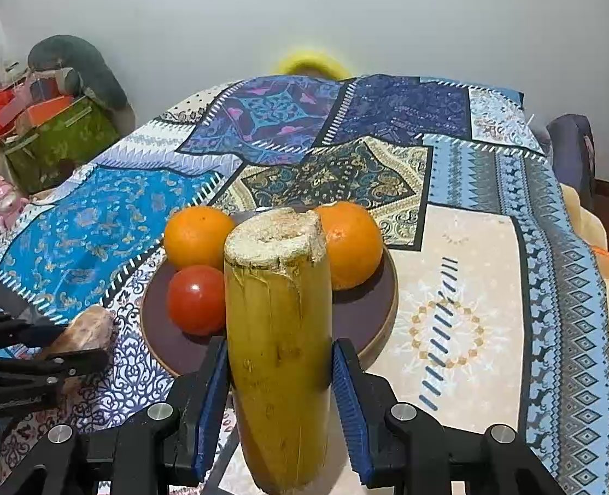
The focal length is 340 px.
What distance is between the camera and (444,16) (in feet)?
3.087

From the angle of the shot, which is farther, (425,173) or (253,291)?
(425,173)

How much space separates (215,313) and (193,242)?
0.221 ft

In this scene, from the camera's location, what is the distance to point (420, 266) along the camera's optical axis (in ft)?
0.858

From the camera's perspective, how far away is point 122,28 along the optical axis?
1.125 meters

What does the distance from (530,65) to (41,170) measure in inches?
82.99

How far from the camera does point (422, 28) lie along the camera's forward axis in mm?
998

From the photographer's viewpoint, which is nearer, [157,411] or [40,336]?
[157,411]

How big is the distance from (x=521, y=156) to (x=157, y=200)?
0.467 m

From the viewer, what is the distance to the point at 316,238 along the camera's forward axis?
0.343 feet

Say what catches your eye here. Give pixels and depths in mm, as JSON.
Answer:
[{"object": "patchwork-covered table", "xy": [479, 287], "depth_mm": 235}, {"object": "tomato", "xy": [195, 299], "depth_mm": 208}, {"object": "dark plate", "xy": [369, 320], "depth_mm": 215}]

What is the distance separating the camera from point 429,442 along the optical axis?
63 mm

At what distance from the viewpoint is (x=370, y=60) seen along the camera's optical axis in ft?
3.712

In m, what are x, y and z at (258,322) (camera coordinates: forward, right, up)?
(0.097, -0.013, -0.022)

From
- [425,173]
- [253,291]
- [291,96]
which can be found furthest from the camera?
[291,96]

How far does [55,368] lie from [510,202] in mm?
437

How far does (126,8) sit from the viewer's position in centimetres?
105.6

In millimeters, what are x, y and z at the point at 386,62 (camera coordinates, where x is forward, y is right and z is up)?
(1123, 322, 703)
